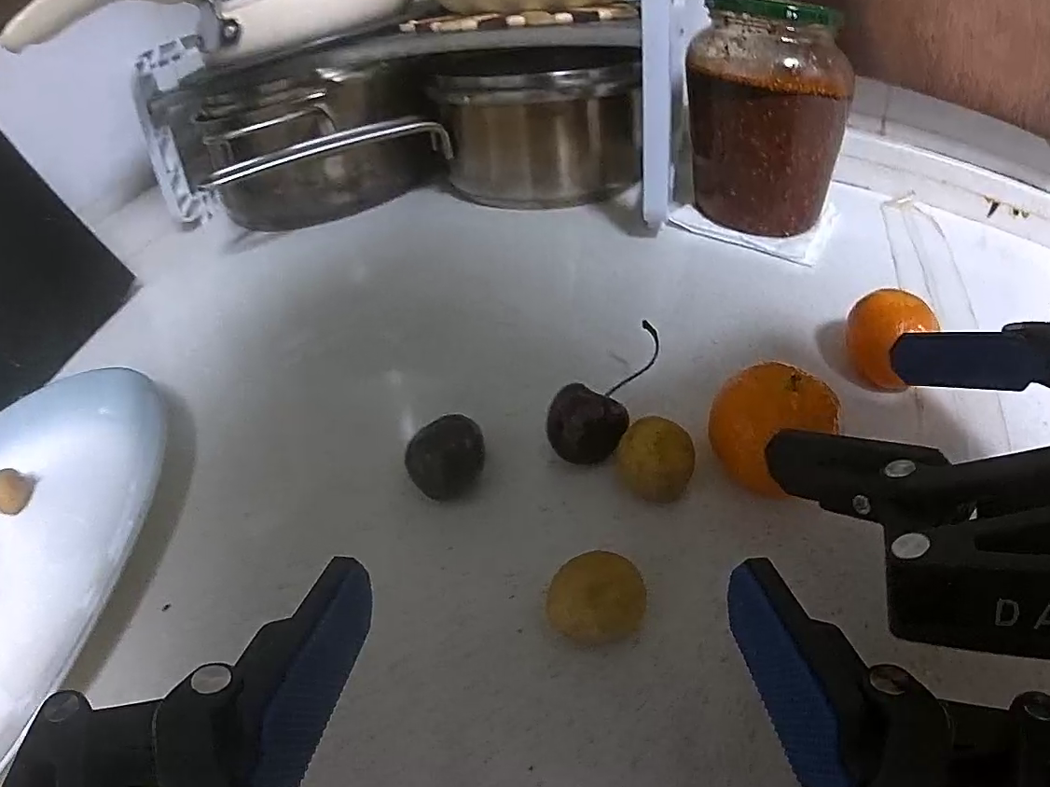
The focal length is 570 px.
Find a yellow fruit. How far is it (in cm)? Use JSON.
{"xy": [656, 451], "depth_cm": 18.3}
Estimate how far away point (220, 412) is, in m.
0.242
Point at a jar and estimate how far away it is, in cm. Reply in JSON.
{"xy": [770, 81], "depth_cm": 25.1}
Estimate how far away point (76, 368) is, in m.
0.285
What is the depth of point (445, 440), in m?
0.189
